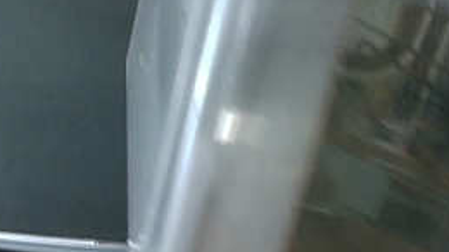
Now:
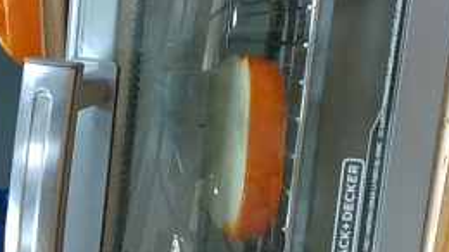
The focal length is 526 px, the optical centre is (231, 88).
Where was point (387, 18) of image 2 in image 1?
out of view
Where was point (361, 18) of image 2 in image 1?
out of view
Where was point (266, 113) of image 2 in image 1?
out of view
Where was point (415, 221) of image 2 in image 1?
out of view
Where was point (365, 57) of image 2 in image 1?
out of view
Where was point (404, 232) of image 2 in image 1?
out of view
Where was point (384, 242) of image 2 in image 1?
out of view
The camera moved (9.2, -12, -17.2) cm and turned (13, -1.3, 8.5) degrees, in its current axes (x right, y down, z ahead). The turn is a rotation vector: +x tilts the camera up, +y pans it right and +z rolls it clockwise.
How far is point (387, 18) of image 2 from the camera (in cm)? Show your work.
Match in image 1: out of view, so can't triangulate
Depth ~ 25.2 cm
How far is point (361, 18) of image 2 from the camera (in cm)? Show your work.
Match in image 1: out of view, so can't triangulate
Depth ~ 25.2 cm
